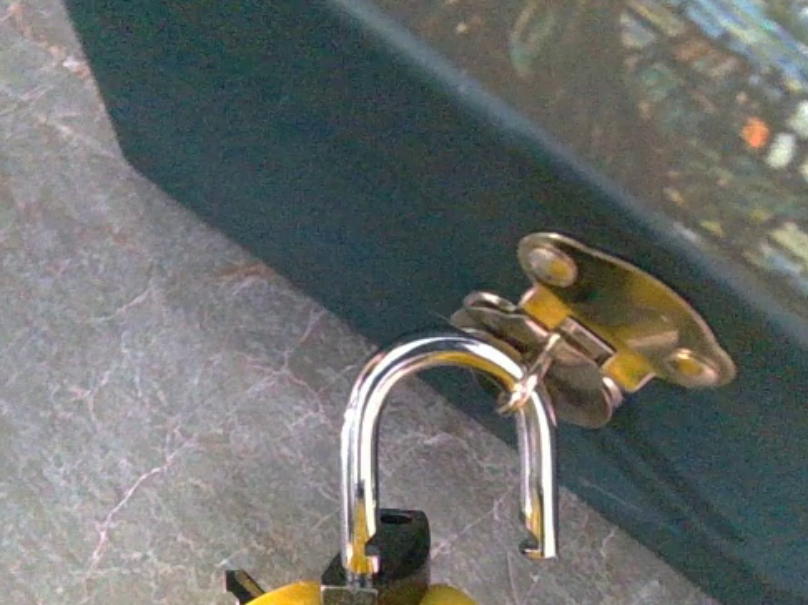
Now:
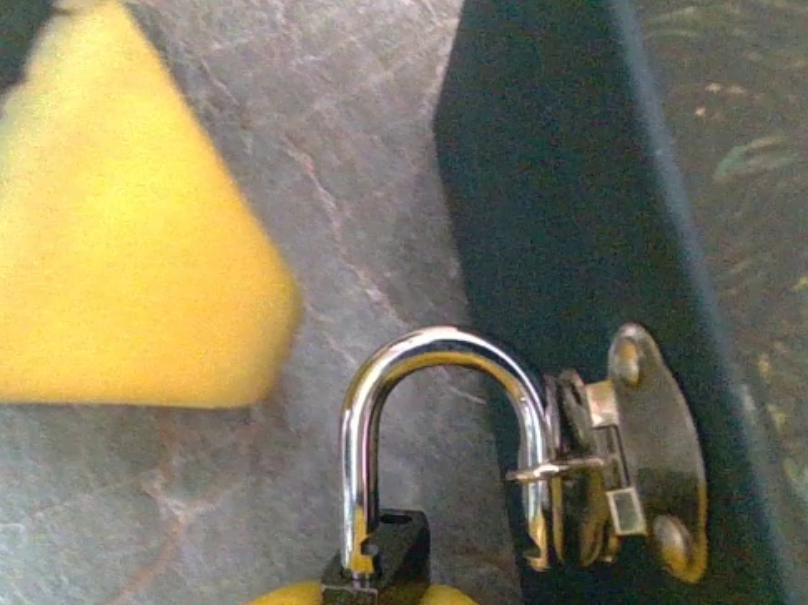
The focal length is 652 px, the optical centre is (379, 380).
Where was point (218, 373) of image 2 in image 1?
out of view
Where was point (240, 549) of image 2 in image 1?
out of view
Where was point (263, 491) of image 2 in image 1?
[7, 267]
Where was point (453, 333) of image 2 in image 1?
moved
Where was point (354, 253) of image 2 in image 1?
[42, 32]
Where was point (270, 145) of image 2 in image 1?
out of view
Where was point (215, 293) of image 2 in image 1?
out of view
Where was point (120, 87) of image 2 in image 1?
out of view
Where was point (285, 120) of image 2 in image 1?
out of view
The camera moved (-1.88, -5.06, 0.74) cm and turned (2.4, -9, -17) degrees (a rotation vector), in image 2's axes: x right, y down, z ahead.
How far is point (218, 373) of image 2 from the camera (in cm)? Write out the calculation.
In image 1: out of view, so can't triangulate
Estimated depth ≈ 6.8 cm
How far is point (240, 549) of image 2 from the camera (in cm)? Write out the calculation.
In image 1: out of view, so can't triangulate
Estimated depth ≈ 11.4 cm
